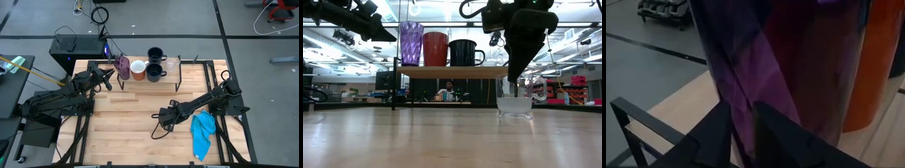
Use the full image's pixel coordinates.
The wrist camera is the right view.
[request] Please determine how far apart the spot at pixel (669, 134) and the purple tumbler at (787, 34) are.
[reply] 7.1 inches
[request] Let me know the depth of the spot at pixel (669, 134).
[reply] 9.7 inches
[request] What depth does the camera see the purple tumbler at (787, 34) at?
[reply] 4.3 inches
